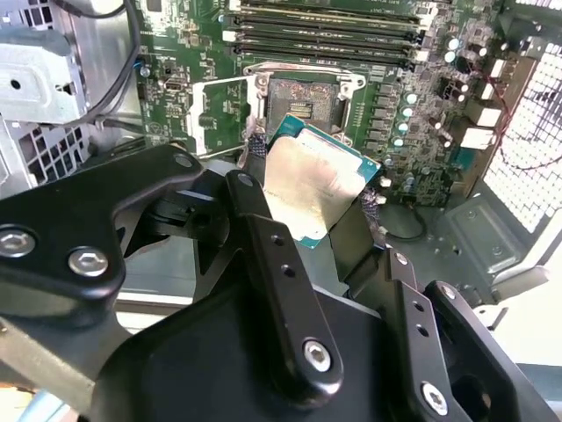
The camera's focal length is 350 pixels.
How far apart are the spot at pixel [264, 229] and the spot at pixel [363, 134] in real space, point to point? Answer in a sentence.
Answer: Taking depth into account, the spot at pixel [264, 229] and the spot at pixel [363, 134] are 10.1 inches apart.
Distance from camera to the cpu cover near [219, 114]: does it exceed 19 inches?
Answer: nope
Going by depth from the camera, is the spot at pixel [363, 134] the nearer one relative to the spot at pixel [264, 229]?
Answer: nope
